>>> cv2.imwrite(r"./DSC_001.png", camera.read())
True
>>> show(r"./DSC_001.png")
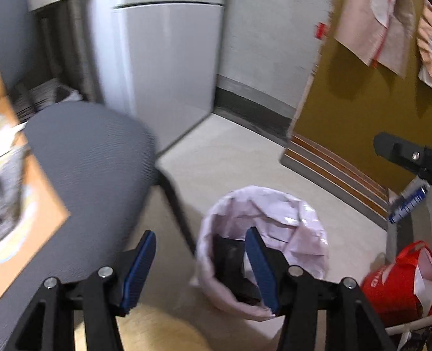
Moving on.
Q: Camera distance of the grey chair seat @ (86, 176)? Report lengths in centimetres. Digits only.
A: 15.6
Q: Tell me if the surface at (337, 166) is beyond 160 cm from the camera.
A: No.
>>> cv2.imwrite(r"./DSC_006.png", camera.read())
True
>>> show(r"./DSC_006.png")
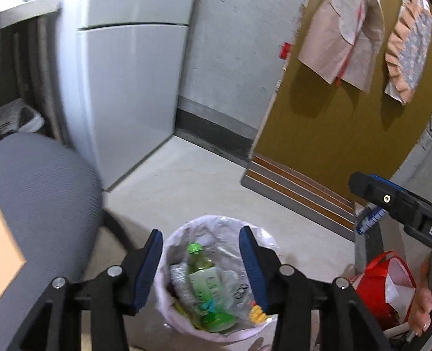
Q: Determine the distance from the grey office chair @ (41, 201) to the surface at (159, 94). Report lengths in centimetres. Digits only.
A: 70.0
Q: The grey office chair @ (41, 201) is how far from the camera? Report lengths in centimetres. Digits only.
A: 14.3
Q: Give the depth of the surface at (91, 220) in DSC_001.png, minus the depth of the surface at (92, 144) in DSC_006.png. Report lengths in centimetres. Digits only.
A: -40.7
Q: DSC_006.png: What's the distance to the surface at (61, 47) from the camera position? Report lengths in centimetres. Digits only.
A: 34.3
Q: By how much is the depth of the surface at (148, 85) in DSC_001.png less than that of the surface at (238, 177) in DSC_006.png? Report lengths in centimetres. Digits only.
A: 41.1
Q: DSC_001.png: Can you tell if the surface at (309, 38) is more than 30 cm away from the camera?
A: Yes.
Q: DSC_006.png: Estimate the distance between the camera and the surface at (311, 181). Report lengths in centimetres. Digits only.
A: 95.8
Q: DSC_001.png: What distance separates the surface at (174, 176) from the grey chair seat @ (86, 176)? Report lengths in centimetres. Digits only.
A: 61.1
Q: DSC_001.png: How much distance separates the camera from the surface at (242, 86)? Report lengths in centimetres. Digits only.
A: 93.9
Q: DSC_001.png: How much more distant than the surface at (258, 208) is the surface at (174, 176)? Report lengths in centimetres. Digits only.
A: 33.3
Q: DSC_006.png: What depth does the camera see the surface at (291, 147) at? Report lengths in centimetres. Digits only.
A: 86.6
